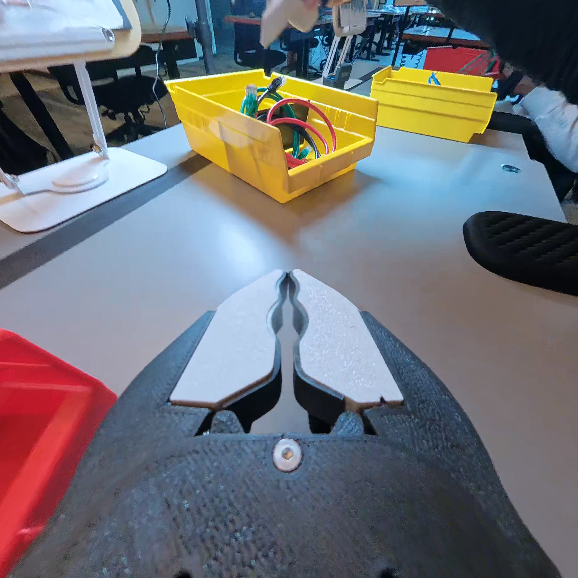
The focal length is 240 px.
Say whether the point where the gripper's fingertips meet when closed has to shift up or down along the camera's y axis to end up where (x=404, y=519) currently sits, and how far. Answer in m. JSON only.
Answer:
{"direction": "down", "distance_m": 0.049}

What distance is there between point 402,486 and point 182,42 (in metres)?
2.350

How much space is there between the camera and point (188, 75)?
3909 millimetres

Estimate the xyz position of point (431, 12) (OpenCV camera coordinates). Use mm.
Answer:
(1368, -2655, 2328)

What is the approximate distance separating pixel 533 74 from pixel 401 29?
2431 millimetres

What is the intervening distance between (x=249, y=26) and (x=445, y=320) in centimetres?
377.7

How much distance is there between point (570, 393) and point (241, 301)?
0.918 ft

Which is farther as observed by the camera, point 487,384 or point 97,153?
point 97,153

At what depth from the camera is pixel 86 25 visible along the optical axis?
0.289 meters

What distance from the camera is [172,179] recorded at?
399 millimetres

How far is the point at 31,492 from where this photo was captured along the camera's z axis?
0.110 meters

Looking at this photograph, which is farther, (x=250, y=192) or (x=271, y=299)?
(x=250, y=192)

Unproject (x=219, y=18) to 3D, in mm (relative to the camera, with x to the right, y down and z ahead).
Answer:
(-1316, -5157, 4618)

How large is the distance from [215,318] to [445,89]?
761 mm

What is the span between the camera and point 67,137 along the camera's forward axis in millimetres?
2198

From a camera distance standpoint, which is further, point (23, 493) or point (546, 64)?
point (546, 64)

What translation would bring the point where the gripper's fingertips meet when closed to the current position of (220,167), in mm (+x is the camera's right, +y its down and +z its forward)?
(-122, -209, 289)

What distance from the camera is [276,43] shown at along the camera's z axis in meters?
3.100

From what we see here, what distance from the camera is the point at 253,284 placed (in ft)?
0.365

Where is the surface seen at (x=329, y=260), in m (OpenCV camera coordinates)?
(0.048, -0.034, 0.290)

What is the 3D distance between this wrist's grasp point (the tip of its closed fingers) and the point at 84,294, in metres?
0.231

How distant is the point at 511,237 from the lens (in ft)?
0.985

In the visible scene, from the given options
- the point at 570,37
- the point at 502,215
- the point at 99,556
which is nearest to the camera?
the point at 99,556

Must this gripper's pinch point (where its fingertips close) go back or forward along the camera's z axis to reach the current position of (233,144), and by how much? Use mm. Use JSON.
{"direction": "forward", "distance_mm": 219}

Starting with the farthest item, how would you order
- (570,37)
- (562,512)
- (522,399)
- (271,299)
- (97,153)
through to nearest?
1. (97,153)
2. (570,37)
3. (522,399)
4. (562,512)
5. (271,299)

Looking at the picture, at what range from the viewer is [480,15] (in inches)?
9.96

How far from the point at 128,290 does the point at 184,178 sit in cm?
23.9
